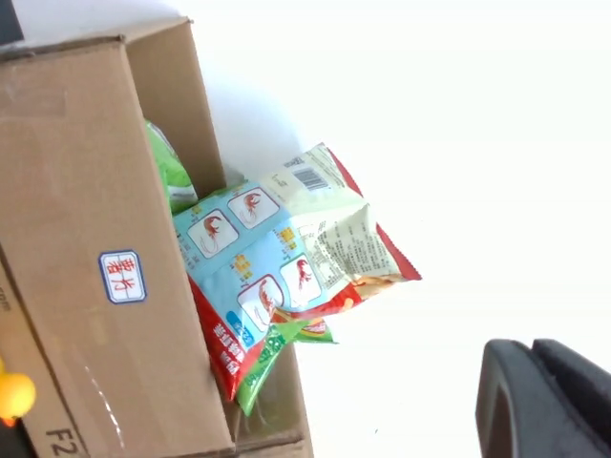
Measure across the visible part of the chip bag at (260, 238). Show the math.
Actual span ≈ 11.7 cm
Opposite edges: (228, 189), (312, 319)
Span in pixels = √((312 − 228)² + (319 − 189)²) = 155 px
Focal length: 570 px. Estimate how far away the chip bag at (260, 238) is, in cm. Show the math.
Depth = focal length × actual span / span in pixels = 570 × 11.7 / 155 = 43.0 cm
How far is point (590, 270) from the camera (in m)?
0.62
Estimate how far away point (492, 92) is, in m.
0.54
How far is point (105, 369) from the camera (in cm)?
39.0
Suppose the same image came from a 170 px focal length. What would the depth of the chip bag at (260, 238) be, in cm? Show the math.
Depth = focal length × actual span / span in pixels = 170 × 11.7 / 155 = 12.8 cm
